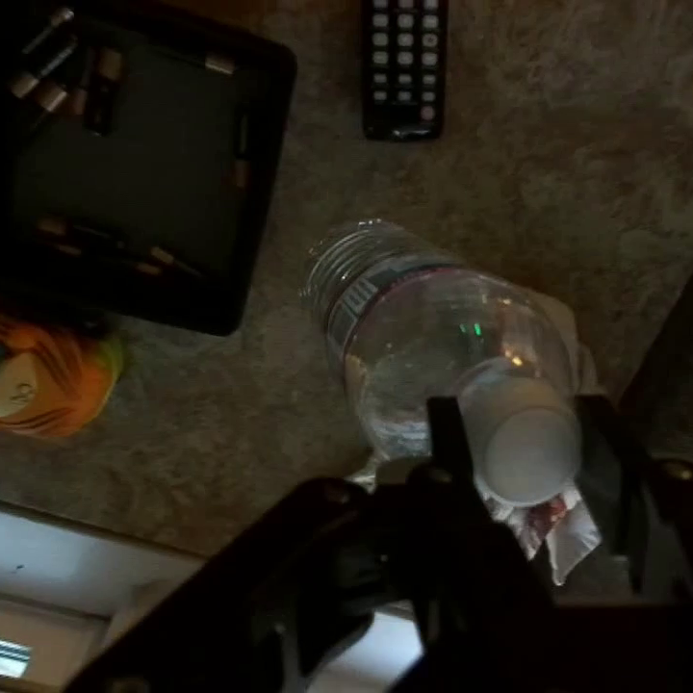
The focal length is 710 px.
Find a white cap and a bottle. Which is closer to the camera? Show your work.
White cap: at (525, 439), depth ≈ 16.0 cm
Bottle: at (439, 333), depth ≈ 19.1 cm
Compare the depths: 16.0 < 19.1
Answer: white cap
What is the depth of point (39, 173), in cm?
42.7
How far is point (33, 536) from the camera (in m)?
0.579
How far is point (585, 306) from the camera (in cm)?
49.1
